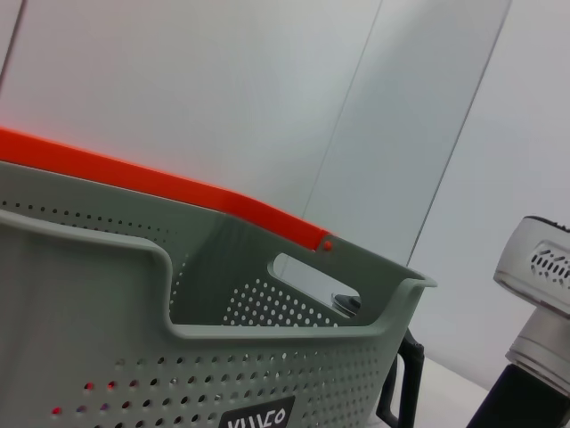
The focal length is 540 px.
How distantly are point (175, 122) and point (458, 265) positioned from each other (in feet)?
2.024

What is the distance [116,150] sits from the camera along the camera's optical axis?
18.57 inches

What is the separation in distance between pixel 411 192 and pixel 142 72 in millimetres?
546

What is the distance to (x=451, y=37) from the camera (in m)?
0.807

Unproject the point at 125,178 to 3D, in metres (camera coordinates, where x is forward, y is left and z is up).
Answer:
(0.476, 0.135, 0.034)

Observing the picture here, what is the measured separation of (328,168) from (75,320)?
0.529 m

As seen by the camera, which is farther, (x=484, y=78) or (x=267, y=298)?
(x=484, y=78)

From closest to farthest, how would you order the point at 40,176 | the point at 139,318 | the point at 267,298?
the point at 139,318
the point at 40,176
the point at 267,298

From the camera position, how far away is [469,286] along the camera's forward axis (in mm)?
927

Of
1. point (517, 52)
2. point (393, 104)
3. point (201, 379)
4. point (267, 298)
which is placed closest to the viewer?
point (201, 379)

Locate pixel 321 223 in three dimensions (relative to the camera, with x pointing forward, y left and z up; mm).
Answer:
(737, -58, -8)

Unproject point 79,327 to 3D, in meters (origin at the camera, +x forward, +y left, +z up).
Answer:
(0.204, 0.074, -0.041)

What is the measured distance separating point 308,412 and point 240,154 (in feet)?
1.027

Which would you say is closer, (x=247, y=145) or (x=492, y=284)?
(x=247, y=145)

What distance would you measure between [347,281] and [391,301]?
4.42 inches

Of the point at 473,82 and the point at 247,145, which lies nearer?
the point at 247,145

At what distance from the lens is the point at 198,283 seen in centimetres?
55.3

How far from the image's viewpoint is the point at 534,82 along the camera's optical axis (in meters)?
0.883

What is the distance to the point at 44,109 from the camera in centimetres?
41.7

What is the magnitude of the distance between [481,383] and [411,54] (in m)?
0.549

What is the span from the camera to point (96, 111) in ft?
1.467

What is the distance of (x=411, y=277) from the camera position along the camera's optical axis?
17.20 inches

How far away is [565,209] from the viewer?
2.801 ft
